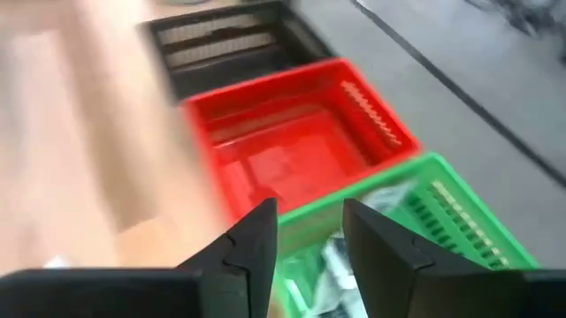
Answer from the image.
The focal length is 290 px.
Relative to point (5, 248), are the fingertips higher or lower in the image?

higher

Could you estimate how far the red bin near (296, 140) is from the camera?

276 millimeters

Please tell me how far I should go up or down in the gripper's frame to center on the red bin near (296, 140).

24 millimeters down

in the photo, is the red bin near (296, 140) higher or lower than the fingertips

higher

